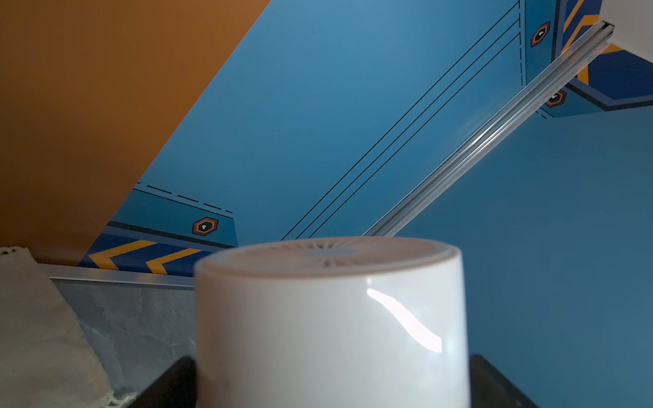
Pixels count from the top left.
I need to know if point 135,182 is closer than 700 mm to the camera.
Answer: yes
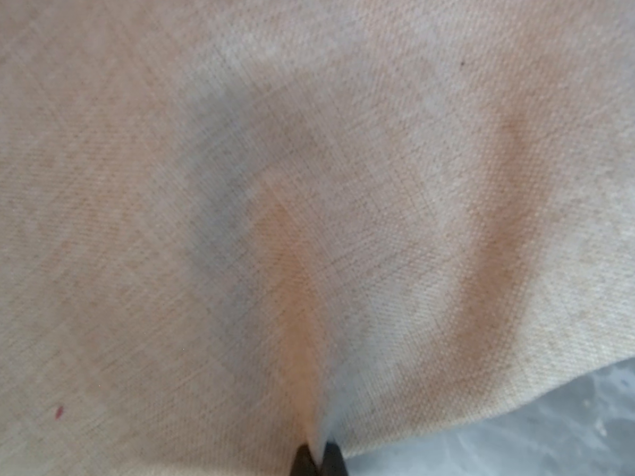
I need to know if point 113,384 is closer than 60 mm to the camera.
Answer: no
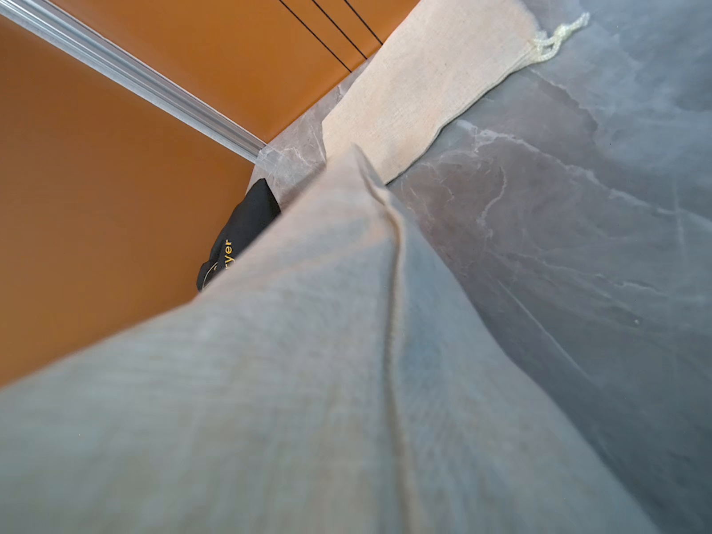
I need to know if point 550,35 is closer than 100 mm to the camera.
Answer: no
